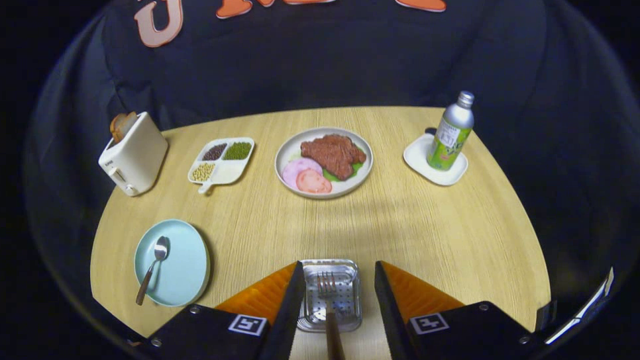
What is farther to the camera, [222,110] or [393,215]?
[222,110]

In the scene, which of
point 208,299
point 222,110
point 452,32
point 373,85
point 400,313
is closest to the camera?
point 400,313

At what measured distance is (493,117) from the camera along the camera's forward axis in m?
0.576

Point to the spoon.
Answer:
(152, 267)

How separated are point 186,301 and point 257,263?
17.5 cm

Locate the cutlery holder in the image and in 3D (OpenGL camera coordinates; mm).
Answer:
(349,307), at (37, -205, -253)

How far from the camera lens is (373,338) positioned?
22.7 cm

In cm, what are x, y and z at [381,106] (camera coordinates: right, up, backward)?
(18.4, 25.5, -60.3)

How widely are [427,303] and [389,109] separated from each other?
615mm

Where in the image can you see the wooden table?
[441,235]

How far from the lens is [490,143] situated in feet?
2.198

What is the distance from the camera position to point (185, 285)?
0.298 m

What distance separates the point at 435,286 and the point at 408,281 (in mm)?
241

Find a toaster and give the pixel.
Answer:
[132, 155]

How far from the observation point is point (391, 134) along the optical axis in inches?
20.03

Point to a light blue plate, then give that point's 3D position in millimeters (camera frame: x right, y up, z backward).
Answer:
[182, 267], at (-269, -190, -324)

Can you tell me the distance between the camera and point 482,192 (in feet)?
1.173

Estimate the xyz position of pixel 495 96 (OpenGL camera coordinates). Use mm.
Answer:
(595, 332, -507)

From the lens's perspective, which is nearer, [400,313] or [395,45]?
[400,313]

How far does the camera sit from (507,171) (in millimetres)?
641

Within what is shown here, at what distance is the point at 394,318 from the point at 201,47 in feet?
2.741

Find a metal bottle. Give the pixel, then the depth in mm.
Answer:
(452, 130), 316 mm

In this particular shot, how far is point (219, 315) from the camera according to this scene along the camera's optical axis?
0.069 m
